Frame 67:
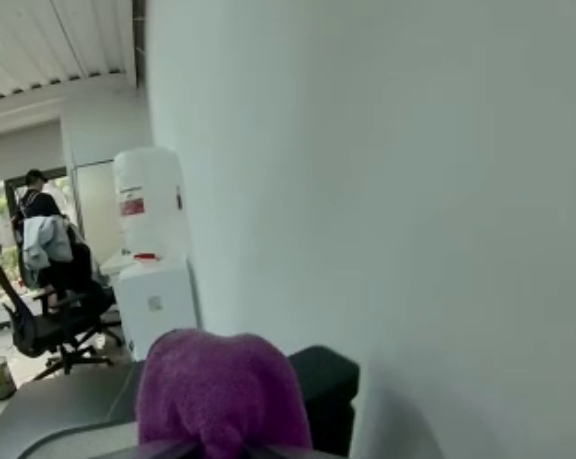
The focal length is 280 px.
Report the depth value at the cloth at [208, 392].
9.2 cm
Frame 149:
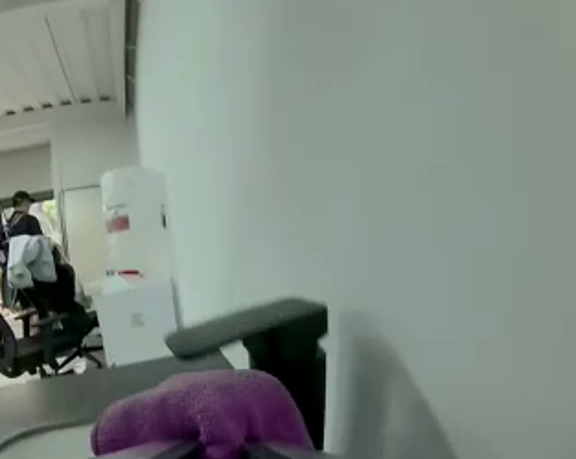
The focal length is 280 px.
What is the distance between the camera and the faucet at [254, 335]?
14.2 cm
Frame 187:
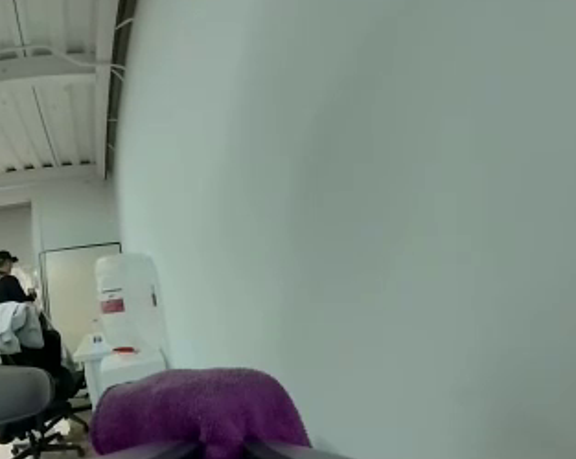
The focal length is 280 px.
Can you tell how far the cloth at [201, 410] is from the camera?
8.9 cm
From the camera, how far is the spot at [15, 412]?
8.4 cm
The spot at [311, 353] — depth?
31.2 cm
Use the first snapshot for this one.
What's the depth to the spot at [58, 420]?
28.0 cm
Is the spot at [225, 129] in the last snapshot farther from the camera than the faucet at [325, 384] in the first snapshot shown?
Yes
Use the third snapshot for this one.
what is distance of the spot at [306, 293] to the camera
32.3 cm
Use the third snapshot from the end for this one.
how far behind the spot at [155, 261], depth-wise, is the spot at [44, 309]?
53.9 cm
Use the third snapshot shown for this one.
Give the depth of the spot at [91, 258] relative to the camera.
294.6 cm
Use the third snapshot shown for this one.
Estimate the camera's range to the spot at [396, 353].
22.4 cm
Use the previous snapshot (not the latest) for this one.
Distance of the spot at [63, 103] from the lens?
295.8 cm
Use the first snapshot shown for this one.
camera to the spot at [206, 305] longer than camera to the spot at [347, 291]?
Yes
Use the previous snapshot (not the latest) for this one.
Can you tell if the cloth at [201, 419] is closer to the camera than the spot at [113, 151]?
Yes
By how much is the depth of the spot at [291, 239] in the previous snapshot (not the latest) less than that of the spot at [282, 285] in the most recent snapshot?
9.7 cm
